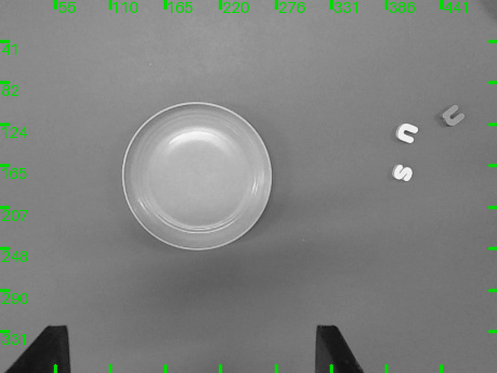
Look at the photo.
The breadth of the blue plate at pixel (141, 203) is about 19.9 centimeters.
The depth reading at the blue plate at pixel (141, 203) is 56.7 centimeters.
